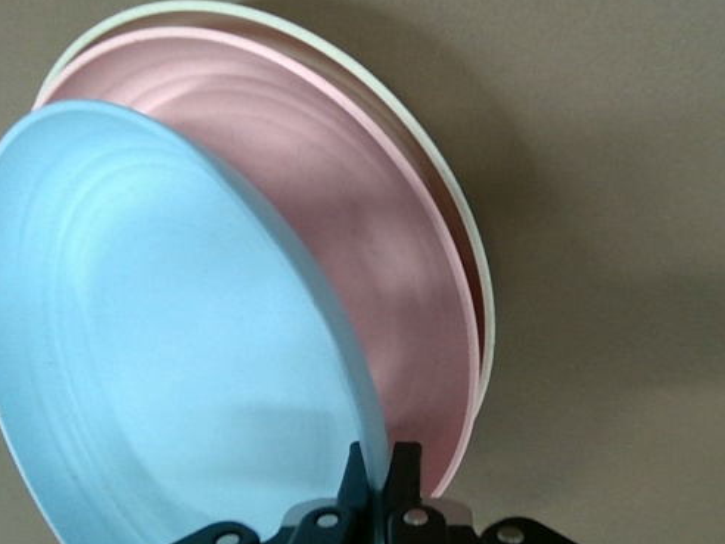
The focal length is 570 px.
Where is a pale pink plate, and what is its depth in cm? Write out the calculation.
Position in the image: (329, 168)
Edge pixels: (125, 34), (476, 383)
Apparent size = √((476 − 125)² + (383 − 34)²) = 495 px
Real size ≈ 16.0 cm
Distance = focal length × real size / apparent size = 570 × 16.0 / 495 = 18.4 cm
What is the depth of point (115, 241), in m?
0.205
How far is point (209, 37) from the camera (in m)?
0.176
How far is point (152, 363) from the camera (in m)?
0.219
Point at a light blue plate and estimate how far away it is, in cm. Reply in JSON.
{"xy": [176, 370], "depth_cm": 21.6}
